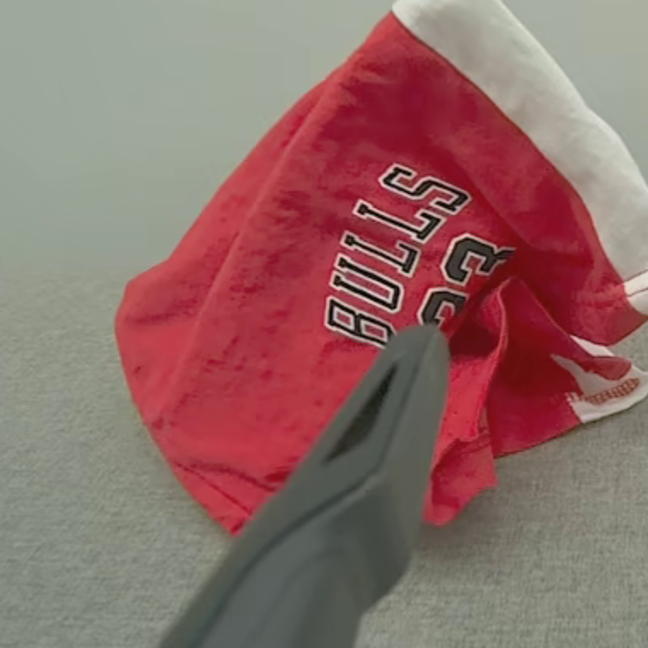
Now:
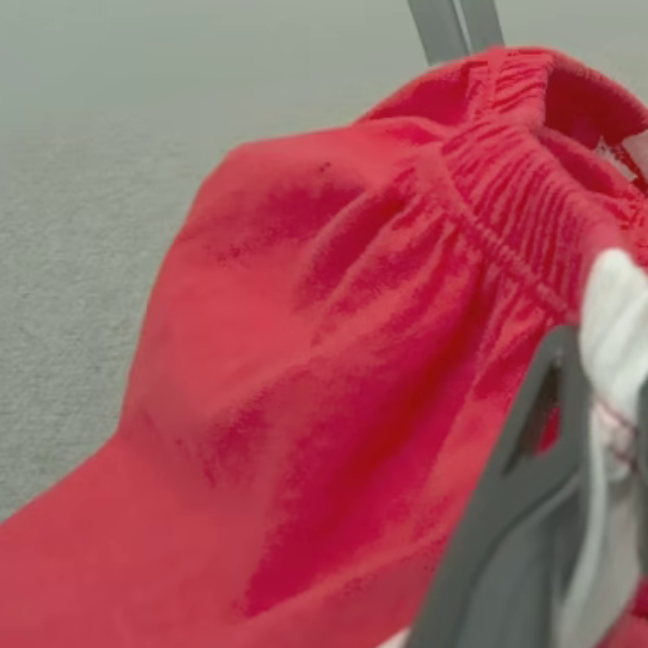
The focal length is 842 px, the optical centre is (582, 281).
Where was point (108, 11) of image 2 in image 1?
[161, 151]
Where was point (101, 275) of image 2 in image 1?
hidden
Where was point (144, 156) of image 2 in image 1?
hidden
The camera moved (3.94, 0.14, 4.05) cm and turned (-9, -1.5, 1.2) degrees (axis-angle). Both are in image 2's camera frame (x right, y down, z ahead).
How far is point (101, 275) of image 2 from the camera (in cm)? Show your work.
In image 1: hidden, so can't triangulate
Depth: about 31.5 cm
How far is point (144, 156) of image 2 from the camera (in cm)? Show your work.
In image 1: hidden, so can't triangulate
Depth: about 40.3 cm
